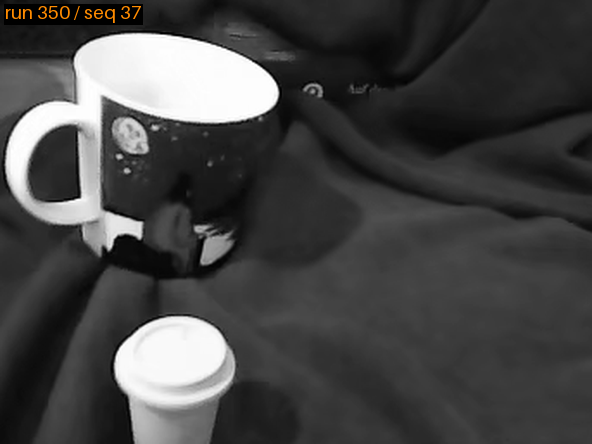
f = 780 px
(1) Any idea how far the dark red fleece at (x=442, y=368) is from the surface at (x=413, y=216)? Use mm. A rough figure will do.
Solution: roughly 115 mm
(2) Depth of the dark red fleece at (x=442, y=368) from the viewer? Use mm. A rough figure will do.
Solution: roughly 306 mm
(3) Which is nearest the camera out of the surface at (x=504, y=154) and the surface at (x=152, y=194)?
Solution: the surface at (x=152, y=194)
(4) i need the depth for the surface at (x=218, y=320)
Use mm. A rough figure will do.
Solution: roughly 308 mm
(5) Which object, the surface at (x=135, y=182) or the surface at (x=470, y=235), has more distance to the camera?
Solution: the surface at (x=470, y=235)
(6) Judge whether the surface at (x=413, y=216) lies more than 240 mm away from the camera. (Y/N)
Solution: Y
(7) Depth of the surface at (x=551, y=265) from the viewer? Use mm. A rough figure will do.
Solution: roughly 386 mm
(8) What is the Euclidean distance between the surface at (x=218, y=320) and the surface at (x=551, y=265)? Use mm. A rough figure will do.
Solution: roughly 175 mm
